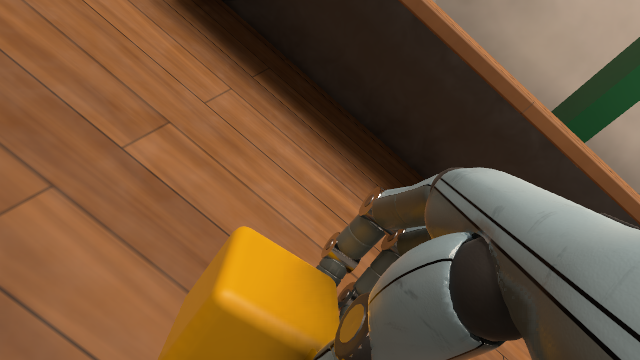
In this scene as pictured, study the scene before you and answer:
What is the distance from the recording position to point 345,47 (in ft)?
3.289

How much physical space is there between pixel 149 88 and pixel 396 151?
640mm

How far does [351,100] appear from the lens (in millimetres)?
1049

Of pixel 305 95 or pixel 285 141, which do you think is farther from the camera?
pixel 305 95

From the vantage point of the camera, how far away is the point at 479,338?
106 millimetres

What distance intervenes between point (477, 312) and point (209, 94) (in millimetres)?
647

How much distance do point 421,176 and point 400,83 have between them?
237 millimetres

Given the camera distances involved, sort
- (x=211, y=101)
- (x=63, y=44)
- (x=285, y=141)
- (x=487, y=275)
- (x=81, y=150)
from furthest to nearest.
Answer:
(x=285, y=141), (x=211, y=101), (x=63, y=44), (x=81, y=150), (x=487, y=275)

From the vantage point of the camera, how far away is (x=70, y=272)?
352mm

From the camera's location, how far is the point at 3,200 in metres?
0.357

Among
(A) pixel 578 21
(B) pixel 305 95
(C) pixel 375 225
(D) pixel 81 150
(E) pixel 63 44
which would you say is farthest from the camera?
(A) pixel 578 21

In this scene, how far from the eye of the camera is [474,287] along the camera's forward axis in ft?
0.325

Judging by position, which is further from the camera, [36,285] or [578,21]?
[578,21]

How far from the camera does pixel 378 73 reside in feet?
3.312

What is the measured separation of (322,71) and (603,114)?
3.682 ft

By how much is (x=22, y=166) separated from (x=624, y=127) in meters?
2.720

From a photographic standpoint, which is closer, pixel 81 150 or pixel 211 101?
pixel 81 150

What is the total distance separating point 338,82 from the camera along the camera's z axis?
1039mm

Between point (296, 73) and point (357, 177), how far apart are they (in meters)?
0.324

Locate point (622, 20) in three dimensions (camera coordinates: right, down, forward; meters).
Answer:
(1.477, -0.779, 2.142)

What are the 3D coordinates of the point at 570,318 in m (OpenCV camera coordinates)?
(0.038, 0.021, 0.067)

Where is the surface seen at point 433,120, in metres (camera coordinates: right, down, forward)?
(0.265, -0.139, 1.025)

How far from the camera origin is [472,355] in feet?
0.356
